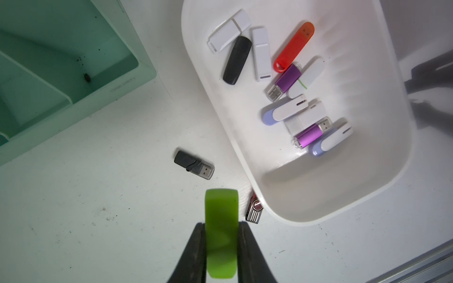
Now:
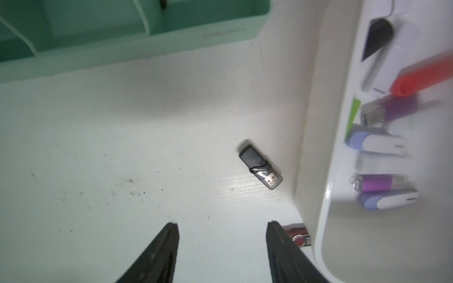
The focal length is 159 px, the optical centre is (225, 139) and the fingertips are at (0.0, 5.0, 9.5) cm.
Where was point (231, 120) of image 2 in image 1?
[160, 137]
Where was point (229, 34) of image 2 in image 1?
[128, 83]
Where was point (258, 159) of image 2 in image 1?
[189, 159]
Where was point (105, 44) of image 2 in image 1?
[48, 118]
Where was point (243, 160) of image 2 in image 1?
[178, 163]
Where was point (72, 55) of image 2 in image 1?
[32, 132]
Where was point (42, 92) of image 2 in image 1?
[25, 164]
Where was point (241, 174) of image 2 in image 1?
[184, 175]
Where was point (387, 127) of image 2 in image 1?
[288, 95]
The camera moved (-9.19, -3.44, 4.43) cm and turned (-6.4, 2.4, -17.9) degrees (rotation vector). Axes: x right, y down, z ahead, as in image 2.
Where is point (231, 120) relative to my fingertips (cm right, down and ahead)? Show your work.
Same point in image 1: (160, 137)
Lens distortion: small
With the camera's turn undone = (160, 137) rotated by (6.4, -2.4, 17.9) degrees = (158, 98)
Parallax in x = 158 - 231 = -73 px
Pixels from centre = 158 - 225 = -67 px
Depth = (focal length · move right - pixels from centre · move ahead) / parallax = (159 · (-9.19) - (-67) · 4.43) / (-73) = (-1461.21 - (-296.81)) / (-73) = -1164.4 / (-73) = 16.0 cm
Right of the camera = (x - centre x) · depth / focal length = (231 - 225) · 16.0 / 159 = 0.6 cm
Down from the camera = (y - centre y) · depth / focal length = (120 - 139) · 16.0 / 159 = -1.9 cm
From the fingertips = (right, down, depth) - fingertips = (0.6, -1.9, 16.0) - (0.0, 5.0, 9.5) = (0.6, -6.9, 6.5) cm
Between the fingers? no
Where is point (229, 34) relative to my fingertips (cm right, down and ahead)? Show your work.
Same point in image 1: (128, 83)
Lens distortion: small
With the camera's turn undone = (128, 83) rotated by (6.4, -2.4, 17.9) degrees = (140, 29)
Parallax in x = 140 - 229 = -89 px
Pixels from centre = 140 - 225 = -85 px
Depth = (focal length · move right - pixels from centre · move ahead) / parallax = (159 · (-9.19) - (-85) · 4.43) / (-89) = (-1461.21 - (-376.55)) / (-89) = -1084.66 / (-89) = 12.2 cm
Right of the camera ≈ 0.3 cm
Down from the camera ≈ -7.6 cm
From the fingertips = (right, down, depth) - fingertips = (0.3, -7.6, 12.2) - (0.0, 5.0, 9.5) = (0.3, -12.6, 2.7) cm
Between the fingers? no
